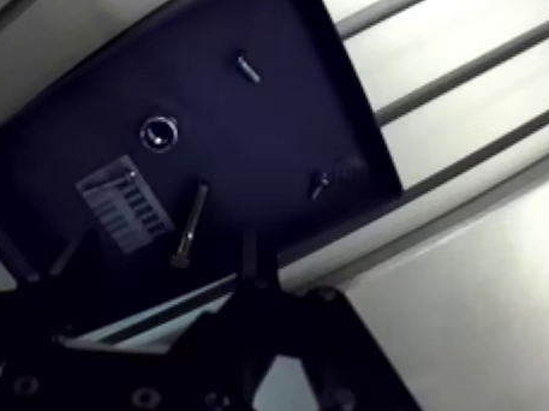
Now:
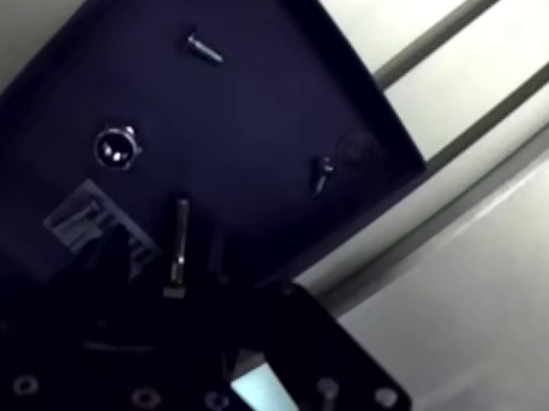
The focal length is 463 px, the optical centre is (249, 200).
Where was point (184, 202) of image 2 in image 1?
[204, 188]
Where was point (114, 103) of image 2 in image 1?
[163, 97]
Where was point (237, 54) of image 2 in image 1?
[272, 78]
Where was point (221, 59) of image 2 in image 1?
[259, 79]
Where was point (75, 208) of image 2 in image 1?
[107, 177]
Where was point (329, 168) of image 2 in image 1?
[326, 182]
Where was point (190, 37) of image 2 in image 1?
[239, 58]
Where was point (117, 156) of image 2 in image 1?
[158, 140]
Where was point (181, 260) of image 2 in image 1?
[190, 236]
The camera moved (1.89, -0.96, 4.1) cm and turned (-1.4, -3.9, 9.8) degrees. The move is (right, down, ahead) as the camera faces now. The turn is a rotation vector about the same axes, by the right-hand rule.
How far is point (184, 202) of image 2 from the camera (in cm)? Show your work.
Match in image 1: (204, 188)
Lens distortion: small
Without the rotation = (204, 188) rotated by (1.4, 3.9, -9.8) degrees = (233, 182)
Parallax in x = 233 - 184 = 49 px
Pixels from centre = 233 - 249 = -16 px
Depth = (focal length * move right - pixels from centre * move ahead) / parallax = (463 * 1.89 - (-16) * 4.1) / 49 = (875.07 - (-65.6)) / 49 = 940.67 / 49 = 19.2 cm
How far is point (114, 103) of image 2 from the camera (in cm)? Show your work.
Match in image 1: (163, 97)
Lens distortion: too large to triangulate
Depth by eye ≈ 17.5 cm
